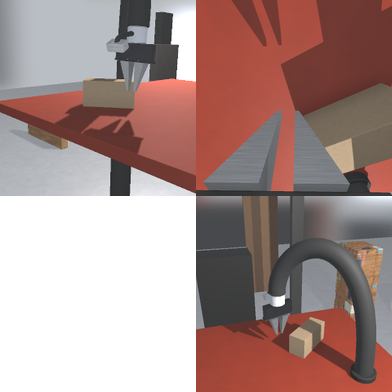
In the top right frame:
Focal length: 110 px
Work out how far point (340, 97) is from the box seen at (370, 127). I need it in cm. 8.0
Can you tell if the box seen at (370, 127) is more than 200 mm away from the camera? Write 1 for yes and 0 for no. 0
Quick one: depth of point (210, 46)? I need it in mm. 163
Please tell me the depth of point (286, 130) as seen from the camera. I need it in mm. 235
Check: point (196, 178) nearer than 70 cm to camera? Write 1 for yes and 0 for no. 1
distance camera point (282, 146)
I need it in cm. 25.6
